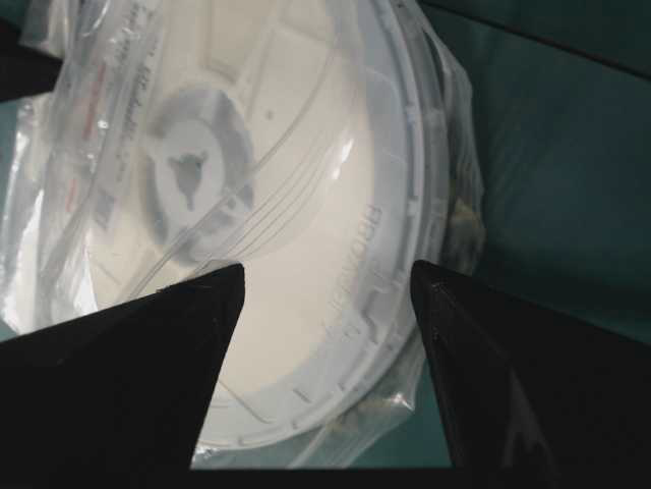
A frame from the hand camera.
Q1. Length of the straight line joining pixel column 436, row 55 and pixel column 166, row 21, in millimeters? Tell me briefly.
A1. Somewhere around 101 millimetres.

Q2. Length of the straight line joining pixel column 535, row 68 and pixel column 299, row 102, in millimeters? Tell me briefly.
A2. Somewhere around 65 millimetres.

Q3. Length of the straight line joining pixel column 392, row 408 and pixel column 102, row 393, in millimeters? Tell me briefly.
A3. Somewhere around 105 millimetres.

